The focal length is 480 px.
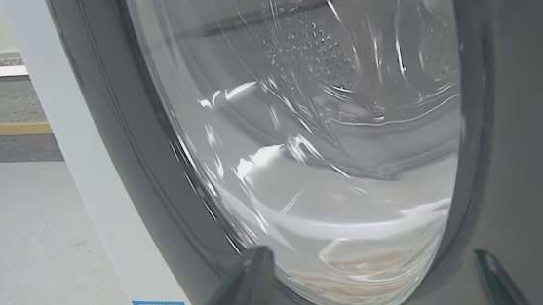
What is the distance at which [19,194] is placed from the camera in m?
1.259

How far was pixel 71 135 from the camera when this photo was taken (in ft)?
1.664

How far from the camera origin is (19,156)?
1436mm

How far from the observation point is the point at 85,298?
0.867m
